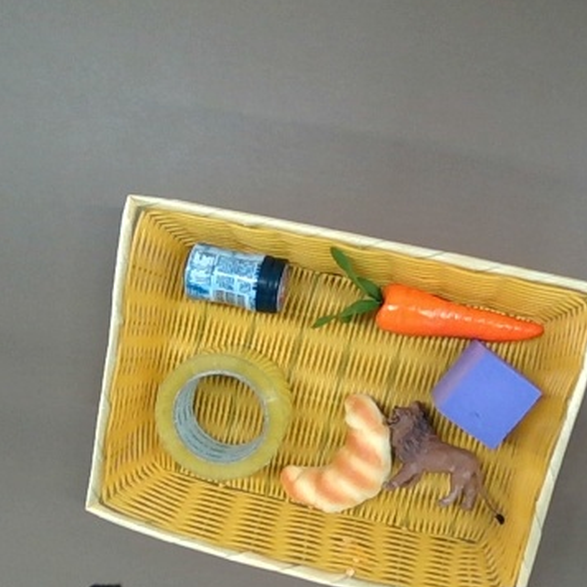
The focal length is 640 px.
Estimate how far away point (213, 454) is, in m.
0.563
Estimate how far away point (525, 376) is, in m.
0.564
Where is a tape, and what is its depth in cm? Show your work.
Position in the image: (218, 460)
Edges: (157, 428), (291, 401)
Span in pixels = √((291 − 157)² + (428 − 401)²) = 137 px
Physical span ≈ 11.6 cm
Distance = focal length × physical span ÷ span in pixels = 640 × 11.6 ÷ 137 = 54.2 cm
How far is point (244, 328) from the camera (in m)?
0.576
